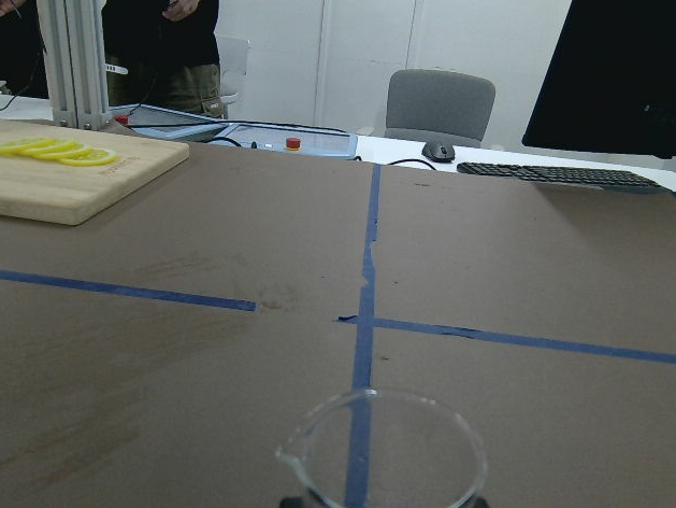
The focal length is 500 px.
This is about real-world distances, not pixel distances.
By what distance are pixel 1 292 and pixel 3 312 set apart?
2.6 centimetres

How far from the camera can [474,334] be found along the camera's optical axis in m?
0.316

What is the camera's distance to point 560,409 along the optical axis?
0.848 feet

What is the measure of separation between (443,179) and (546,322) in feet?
1.094

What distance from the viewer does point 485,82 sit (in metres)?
2.008

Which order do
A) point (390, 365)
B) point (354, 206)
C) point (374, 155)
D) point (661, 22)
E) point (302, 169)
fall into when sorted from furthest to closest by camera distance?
point (374, 155) > point (661, 22) > point (302, 169) > point (354, 206) > point (390, 365)

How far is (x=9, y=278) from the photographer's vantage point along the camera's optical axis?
1.053 feet

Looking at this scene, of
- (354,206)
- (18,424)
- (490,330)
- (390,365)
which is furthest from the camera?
(354,206)

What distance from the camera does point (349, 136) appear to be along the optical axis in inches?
45.04

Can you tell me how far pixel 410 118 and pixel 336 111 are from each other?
0.536 m

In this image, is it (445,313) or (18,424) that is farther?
(445,313)

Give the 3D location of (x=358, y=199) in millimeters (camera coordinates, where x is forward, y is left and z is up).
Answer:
(534, -22, 58)

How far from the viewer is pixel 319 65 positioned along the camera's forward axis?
95.73 inches

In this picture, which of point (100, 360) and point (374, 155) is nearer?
point (100, 360)

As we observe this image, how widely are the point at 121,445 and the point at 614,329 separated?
0.309 metres

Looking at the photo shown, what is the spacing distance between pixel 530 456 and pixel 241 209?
13.11 inches

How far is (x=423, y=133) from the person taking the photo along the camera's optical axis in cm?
210.0

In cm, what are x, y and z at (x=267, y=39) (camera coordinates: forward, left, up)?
(240.4, 34.3, 103.8)

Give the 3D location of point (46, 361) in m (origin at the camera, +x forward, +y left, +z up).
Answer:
(0.253, 0.148, -0.055)

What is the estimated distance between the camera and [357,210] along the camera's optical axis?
1.648 feet

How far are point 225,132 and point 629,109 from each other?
2.490ft

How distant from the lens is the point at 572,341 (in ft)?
1.047

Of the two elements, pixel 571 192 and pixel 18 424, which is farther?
pixel 571 192
